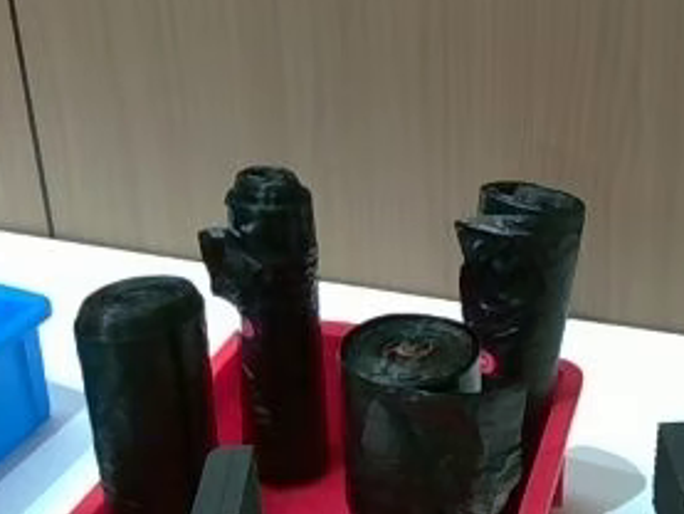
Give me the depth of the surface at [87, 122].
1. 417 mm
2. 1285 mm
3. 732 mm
3. 732 mm
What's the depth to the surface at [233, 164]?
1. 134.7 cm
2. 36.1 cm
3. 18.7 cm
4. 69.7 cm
4. 69.7 cm
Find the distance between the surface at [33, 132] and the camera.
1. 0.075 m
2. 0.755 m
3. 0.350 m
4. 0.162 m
2. 0.755 m
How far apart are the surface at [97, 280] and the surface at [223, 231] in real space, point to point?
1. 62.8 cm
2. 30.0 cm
2. 30.0 cm
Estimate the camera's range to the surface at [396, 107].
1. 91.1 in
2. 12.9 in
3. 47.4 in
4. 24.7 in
4. 24.7 in
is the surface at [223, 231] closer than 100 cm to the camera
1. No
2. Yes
2. Yes
